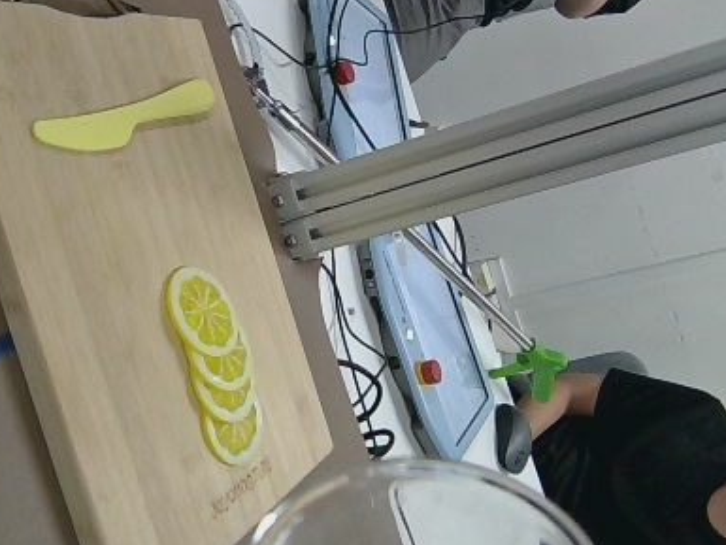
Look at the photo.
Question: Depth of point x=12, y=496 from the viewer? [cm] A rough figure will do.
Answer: Approximately 41 cm

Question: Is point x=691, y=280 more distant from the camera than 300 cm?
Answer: No

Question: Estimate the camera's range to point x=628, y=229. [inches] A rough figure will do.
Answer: Approximately 98 in

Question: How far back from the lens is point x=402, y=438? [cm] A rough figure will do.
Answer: Approximately 102 cm

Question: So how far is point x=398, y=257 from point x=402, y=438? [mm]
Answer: Approximately 216 mm

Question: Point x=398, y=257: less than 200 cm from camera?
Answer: Yes

